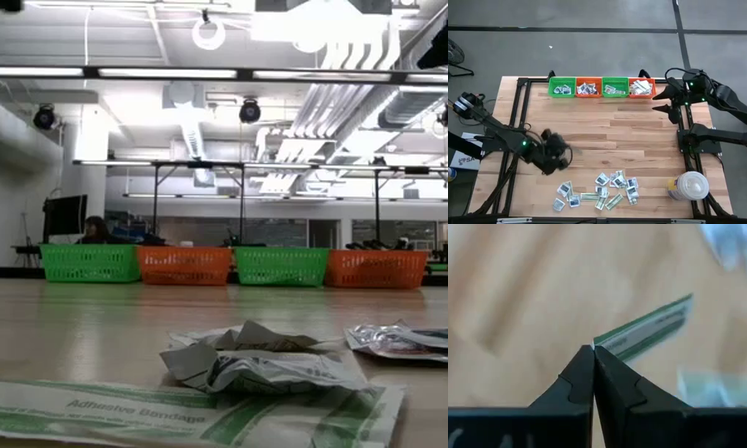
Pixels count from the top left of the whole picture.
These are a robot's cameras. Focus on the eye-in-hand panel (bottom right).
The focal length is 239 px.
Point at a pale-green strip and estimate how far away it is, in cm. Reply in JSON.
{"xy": [648, 327], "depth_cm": 21.8}
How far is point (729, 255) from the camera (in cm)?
23.6
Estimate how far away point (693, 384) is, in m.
0.209
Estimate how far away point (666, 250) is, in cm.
23.4
